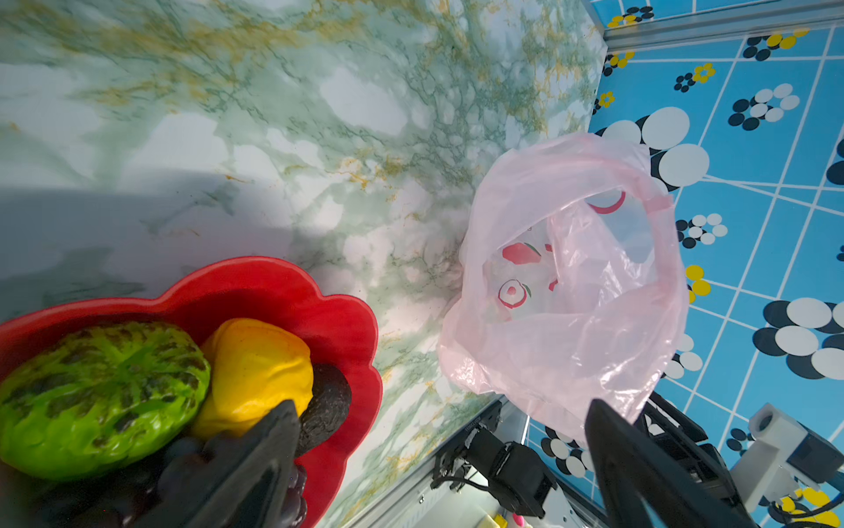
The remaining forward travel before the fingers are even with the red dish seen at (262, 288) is 11.0 cm.
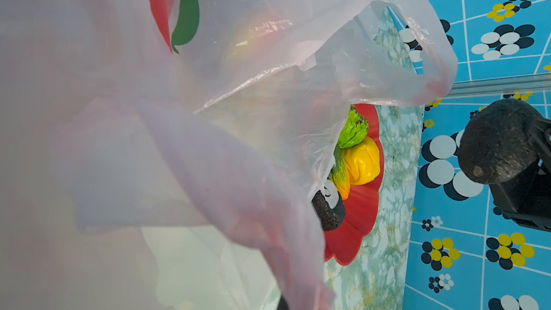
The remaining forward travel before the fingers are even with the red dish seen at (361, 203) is 29.3 cm.
